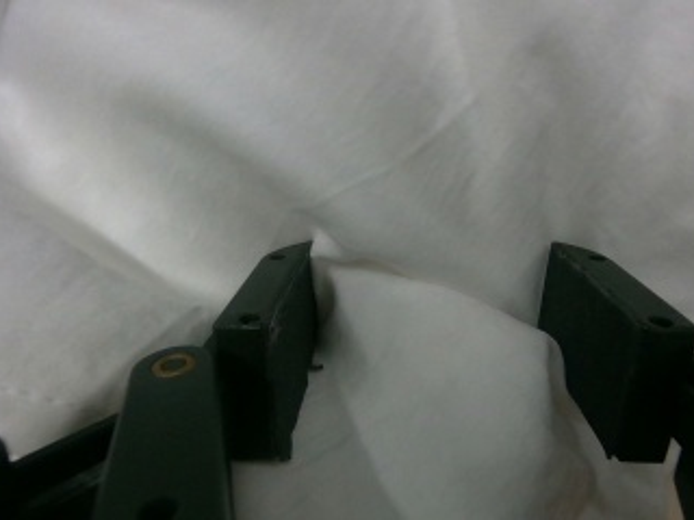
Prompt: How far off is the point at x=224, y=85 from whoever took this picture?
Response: 0.124 m.

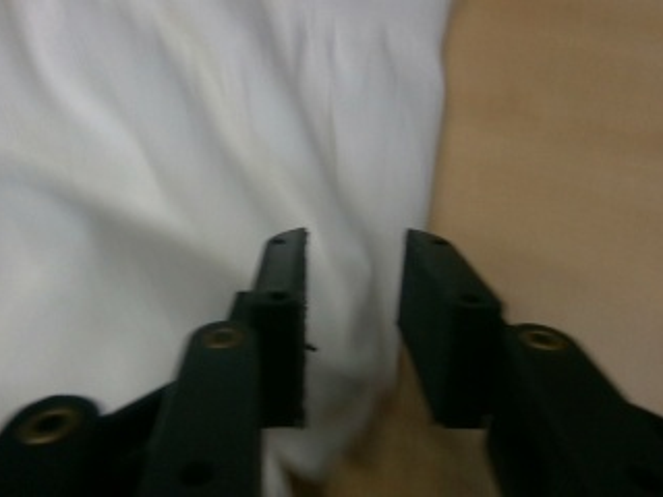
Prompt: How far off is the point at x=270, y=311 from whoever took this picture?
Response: 0.076 m.

